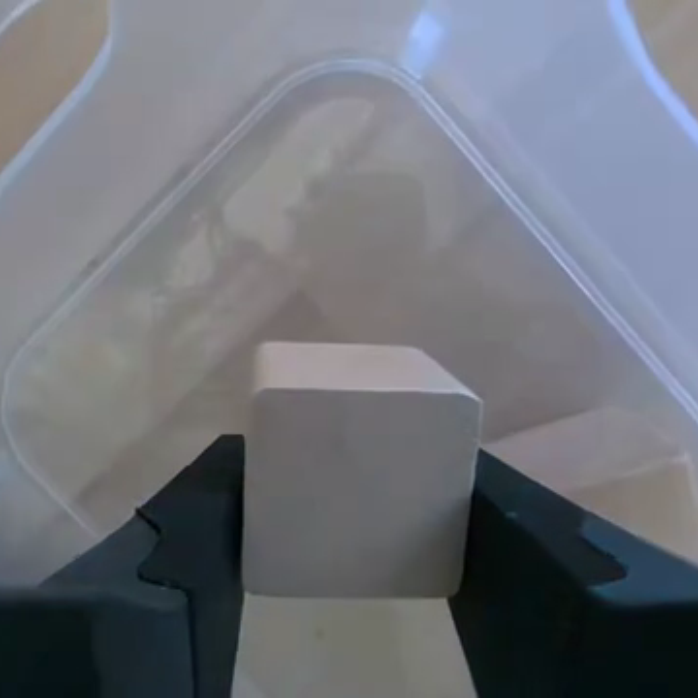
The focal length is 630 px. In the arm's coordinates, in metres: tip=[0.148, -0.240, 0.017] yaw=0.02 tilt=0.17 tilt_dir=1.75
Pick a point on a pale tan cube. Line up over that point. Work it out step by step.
Pale tan cube: at (353, 466)
Where the gripper would land: (329, 465)
Gap right in the picture ≈ 0.001 m
Gap up in the picture ≈ 0.011 m
Picture right, in the arm's axes = (cos(yaw), sin(yaw)) = (cos(0.02), sin(0.02)) = (1.000, 0.020)
Picture up, in the arm's axes = (-sin(yaw), cos(yaw)) = (-0.020, 1.000)
Move = gap right × picture right + gap up × picture up = 0.001 × (1.000, 0.020) + 0.011 × (-0.020, 1.000) = (0.001, 0.011) m
Goal = tip + move = (0.148, -0.240) + (0.001, 0.011) = (0.149, -0.229) m
Distance to move = √(0.001² + 0.011²) = 0.011 m
Lined up before moving (within 0.02 m)? 0.011 < 0.02, so yes
